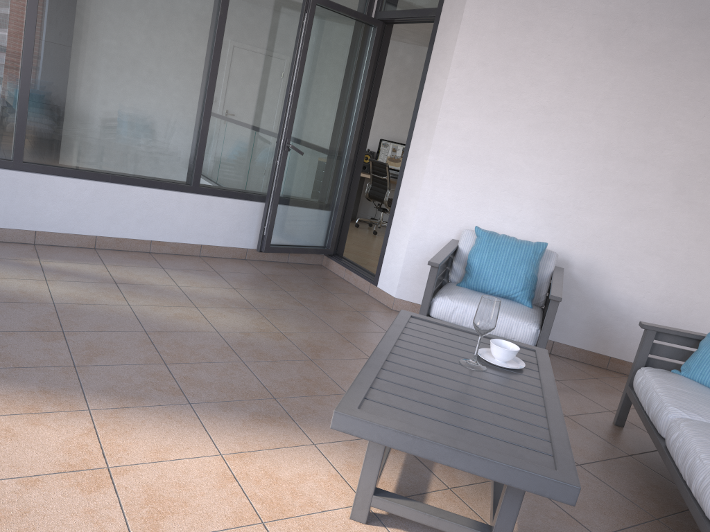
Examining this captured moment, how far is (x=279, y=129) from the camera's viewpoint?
4.81 meters

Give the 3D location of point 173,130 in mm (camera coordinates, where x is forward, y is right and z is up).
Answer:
(4655, -1373, 1026)

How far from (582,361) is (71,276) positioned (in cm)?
352

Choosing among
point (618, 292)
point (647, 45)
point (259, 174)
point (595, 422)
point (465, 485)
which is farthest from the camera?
point (259, 174)

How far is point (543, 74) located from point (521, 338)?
6.03 ft

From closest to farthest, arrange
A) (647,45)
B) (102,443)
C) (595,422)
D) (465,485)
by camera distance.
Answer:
1. (102,443)
2. (465,485)
3. (595,422)
4. (647,45)

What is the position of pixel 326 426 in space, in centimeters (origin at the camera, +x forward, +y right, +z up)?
(269, -12, -70)

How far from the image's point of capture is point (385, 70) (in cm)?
915

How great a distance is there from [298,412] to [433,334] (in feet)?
2.29

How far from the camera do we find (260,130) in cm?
501

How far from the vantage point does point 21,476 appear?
76.2 inches

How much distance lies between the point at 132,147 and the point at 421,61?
5.60 meters

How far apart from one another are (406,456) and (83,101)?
131 inches

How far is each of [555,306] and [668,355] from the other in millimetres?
634

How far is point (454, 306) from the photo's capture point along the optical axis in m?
3.75

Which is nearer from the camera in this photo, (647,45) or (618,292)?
(647,45)

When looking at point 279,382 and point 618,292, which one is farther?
point 618,292

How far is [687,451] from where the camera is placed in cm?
239

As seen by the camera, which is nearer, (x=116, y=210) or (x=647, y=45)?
(x=647, y=45)

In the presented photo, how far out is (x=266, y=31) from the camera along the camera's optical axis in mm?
4793

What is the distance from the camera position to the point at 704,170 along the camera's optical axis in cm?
405

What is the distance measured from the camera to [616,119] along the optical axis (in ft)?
13.5

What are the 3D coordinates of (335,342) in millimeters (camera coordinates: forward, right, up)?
(3733, -116, -465)
